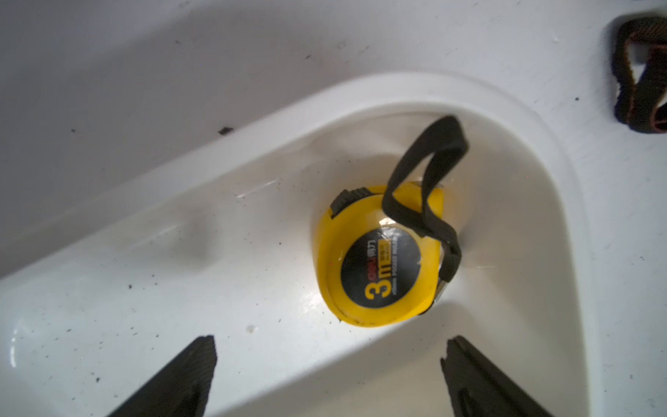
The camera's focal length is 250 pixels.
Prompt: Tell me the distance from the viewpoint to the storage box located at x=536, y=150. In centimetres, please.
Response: I'd say 5.4 cm.

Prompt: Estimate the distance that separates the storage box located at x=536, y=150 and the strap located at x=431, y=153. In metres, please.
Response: Just about 0.022 m.

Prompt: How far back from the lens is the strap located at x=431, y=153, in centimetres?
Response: The camera is 5.9 cm from the strap located at x=431, y=153.

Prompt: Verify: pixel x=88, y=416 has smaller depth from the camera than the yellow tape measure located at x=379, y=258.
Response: no

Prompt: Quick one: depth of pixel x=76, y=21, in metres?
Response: Looks like 0.092 m.

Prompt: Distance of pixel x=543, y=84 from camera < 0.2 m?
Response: yes

